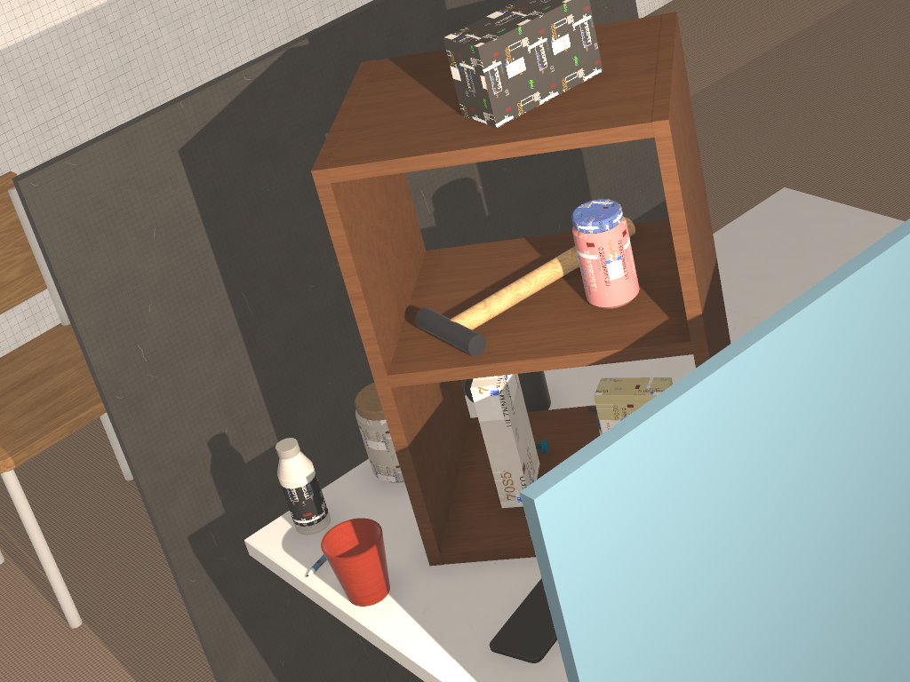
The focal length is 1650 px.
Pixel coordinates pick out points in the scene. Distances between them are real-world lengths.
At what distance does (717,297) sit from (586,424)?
11.40 inches

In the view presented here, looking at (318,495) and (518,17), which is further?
(318,495)

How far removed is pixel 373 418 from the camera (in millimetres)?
2220

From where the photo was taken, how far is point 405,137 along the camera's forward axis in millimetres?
1836

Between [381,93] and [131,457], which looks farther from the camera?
[131,457]

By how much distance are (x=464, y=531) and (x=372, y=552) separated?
0.152 m

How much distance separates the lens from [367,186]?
1.961m

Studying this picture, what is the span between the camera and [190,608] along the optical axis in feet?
8.539

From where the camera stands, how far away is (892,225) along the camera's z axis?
8.402 ft

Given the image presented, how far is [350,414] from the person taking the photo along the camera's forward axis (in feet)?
8.832

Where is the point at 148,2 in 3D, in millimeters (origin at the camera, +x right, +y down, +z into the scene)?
(-853, -945, 4591)

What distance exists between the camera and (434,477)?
210.8 centimetres

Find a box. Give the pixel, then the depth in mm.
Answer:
[506, 435], 2078 mm

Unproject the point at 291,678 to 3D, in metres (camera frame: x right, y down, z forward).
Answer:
(-0.276, 0.570, 2.778)

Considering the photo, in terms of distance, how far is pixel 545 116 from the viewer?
5.901ft

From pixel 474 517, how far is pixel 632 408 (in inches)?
11.04

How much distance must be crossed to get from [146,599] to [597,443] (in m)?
2.321

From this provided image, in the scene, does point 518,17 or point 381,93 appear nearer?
point 518,17
